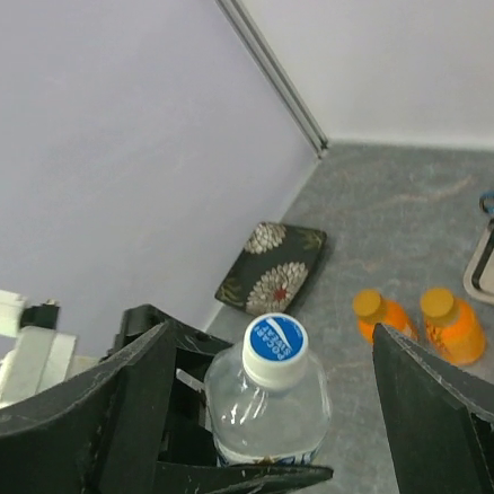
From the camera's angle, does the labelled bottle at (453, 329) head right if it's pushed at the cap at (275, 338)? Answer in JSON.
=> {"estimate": "no"}
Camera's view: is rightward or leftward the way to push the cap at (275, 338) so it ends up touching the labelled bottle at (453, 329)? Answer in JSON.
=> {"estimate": "rightward"}
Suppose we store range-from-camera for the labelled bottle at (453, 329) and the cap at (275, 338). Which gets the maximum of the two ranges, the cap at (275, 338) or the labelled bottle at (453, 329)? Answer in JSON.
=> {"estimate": "the labelled bottle"}
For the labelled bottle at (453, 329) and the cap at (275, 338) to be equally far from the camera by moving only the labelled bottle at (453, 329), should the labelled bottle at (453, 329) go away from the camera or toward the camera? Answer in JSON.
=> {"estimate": "toward the camera"}
